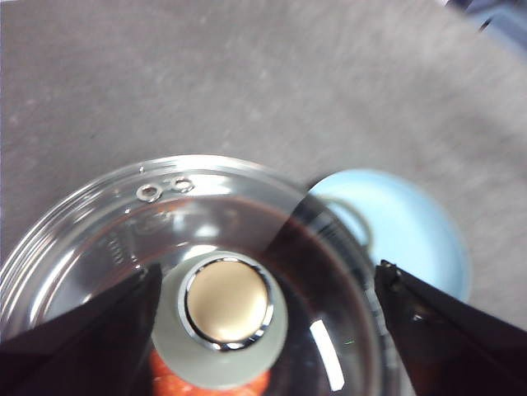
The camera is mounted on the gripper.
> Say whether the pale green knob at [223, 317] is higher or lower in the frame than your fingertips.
In the frame, the pale green knob at [223, 317] appears lower than the fingertips.
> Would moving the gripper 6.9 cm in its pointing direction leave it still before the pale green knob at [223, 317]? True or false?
False.
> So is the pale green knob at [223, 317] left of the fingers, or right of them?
Going by the photo, left.
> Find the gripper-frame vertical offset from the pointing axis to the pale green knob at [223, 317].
It's 4.2 cm down.
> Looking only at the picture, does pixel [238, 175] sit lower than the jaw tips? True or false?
False.
